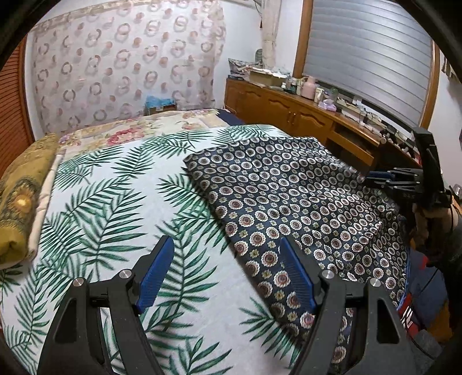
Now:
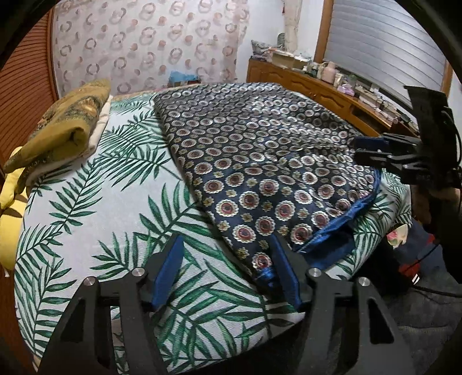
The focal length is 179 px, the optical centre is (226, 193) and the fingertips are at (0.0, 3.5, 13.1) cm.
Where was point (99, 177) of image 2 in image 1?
[42, 294]
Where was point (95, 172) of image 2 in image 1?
[39, 286]
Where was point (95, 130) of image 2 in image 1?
[34, 225]
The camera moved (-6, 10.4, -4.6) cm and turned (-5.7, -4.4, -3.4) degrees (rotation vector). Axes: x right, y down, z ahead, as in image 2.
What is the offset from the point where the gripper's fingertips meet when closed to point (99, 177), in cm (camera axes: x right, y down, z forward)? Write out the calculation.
In image 1: (42, 294)
Lens distortion: too large to triangulate
Depth by eye ≈ 15.5 cm
Right of the camera ≈ -13.5 cm
Down from the camera ≈ -1.7 cm
From the fingertips = (right, down, depth) - fingertips = (-13.5, -1.7, 15.5) - (0.0, 3.5, 13.1) = (-13.5, -5.2, 2.4) cm
If I closed now, would that point be between the fingertips? no
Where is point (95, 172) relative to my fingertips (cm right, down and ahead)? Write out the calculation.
In image 1: (39, 286)
Lens distortion: too large to triangulate
Depth by eye ≈ 16.0 cm
Right of the camera ≈ -14.6 cm
Down from the camera ≈ -2.3 cm
From the fingertips = (right, down, depth) - fingertips = (-14.6, -2.3, 16.0) - (0.0, 3.5, 13.1) = (-14.6, -5.8, 2.9) cm
If I closed now, would that point be between the fingertips? no
